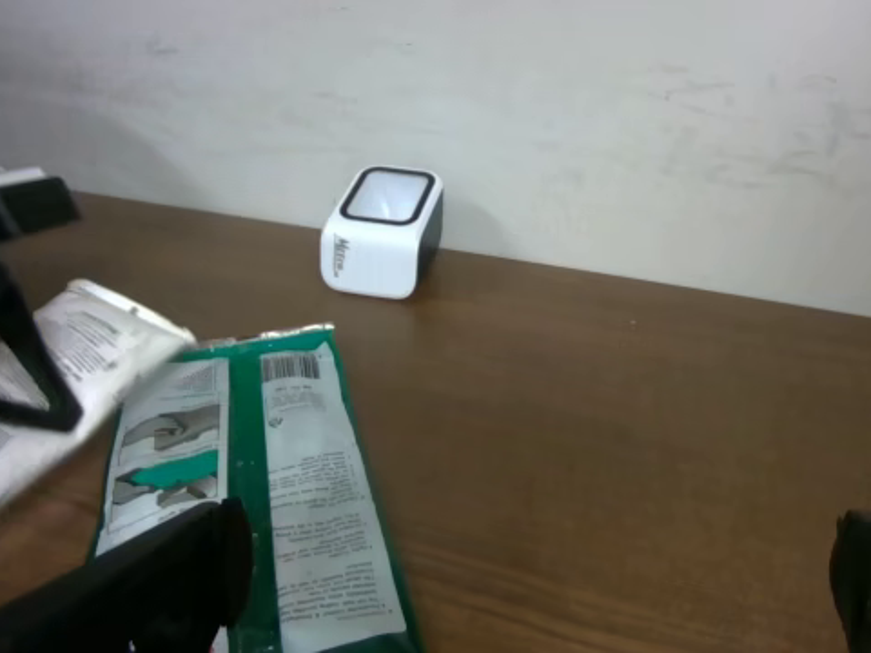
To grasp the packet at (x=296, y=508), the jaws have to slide left.
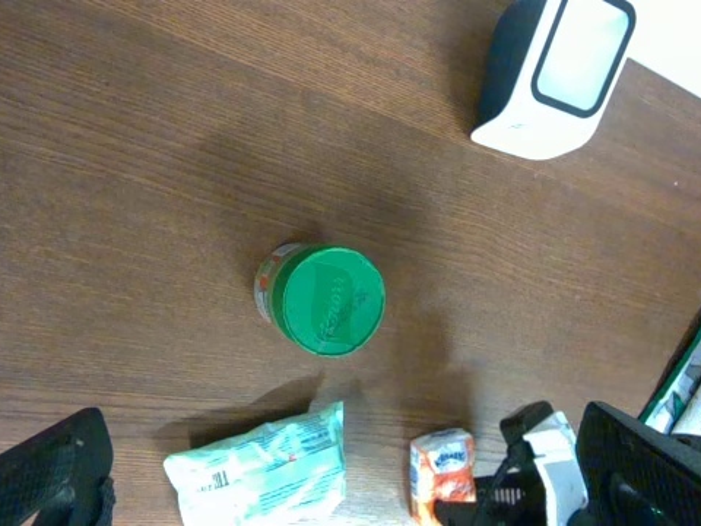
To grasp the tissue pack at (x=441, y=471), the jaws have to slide right.
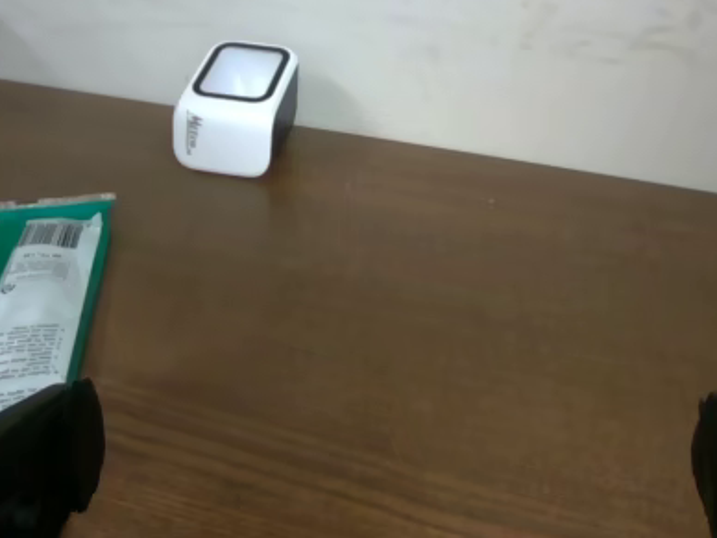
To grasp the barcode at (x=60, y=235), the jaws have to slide left.
